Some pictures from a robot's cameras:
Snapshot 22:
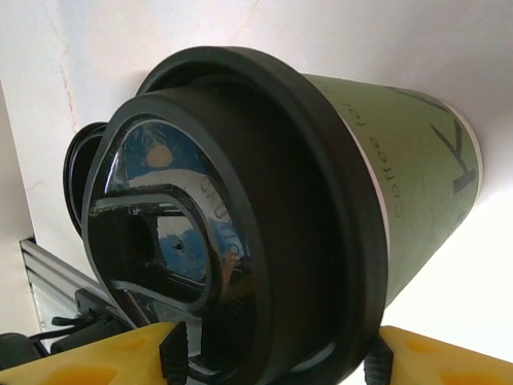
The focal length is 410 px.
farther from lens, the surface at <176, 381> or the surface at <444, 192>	the surface at <444, 192>
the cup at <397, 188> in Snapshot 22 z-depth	8.9 centimetres
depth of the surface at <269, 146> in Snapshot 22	7.2 centimetres
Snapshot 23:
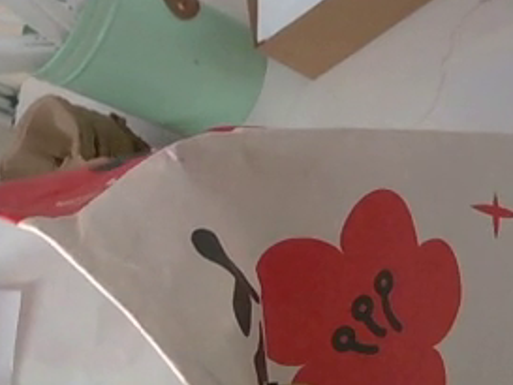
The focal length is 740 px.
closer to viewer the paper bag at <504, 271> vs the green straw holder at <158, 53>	the paper bag
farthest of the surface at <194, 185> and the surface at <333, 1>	the surface at <333, 1>
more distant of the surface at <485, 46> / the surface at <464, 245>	the surface at <485, 46>
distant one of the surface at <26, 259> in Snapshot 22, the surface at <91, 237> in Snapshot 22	the surface at <26, 259> in Snapshot 22
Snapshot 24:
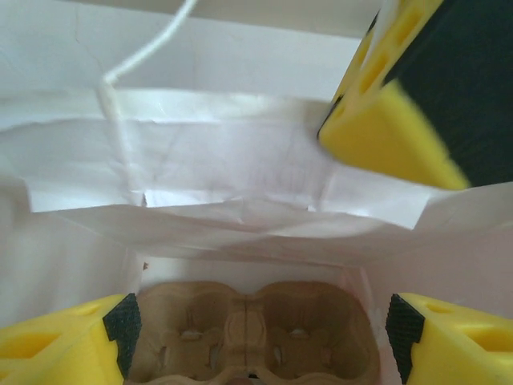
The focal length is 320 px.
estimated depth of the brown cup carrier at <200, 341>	29.3 centimetres
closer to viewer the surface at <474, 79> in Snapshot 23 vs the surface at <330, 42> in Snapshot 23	the surface at <474, 79> in Snapshot 23
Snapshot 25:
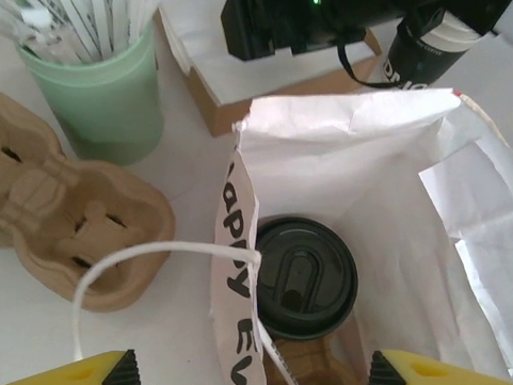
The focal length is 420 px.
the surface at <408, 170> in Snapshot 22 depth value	9.7 centimetres
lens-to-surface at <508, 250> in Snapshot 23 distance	14.4 centimetres
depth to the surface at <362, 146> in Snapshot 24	8.9 centimetres
